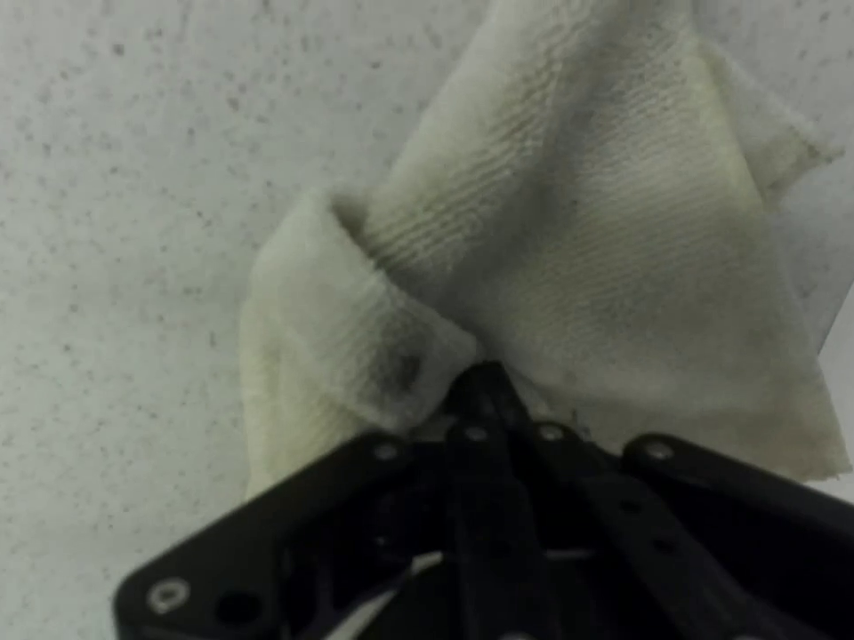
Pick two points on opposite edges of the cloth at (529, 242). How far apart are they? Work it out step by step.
Real size ≈ 12.2 cm
Endpoints: (261, 249), (769, 236)
Size in pixels = √((769 - 261)² + (249 - 236)²) = 508 px
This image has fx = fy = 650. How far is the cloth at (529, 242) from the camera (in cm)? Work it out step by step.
Distance from the camera = focal length · real size / size in pixels = 650 · 12.2 / 508 = 15.6 cm
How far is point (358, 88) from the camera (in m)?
0.137
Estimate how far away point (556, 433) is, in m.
0.127
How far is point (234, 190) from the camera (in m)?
0.146
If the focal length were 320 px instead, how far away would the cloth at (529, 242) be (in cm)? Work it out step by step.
Distance from the camera = focal length · real size / size in pixels = 320 · 12.2 / 508 = 7.7 cm
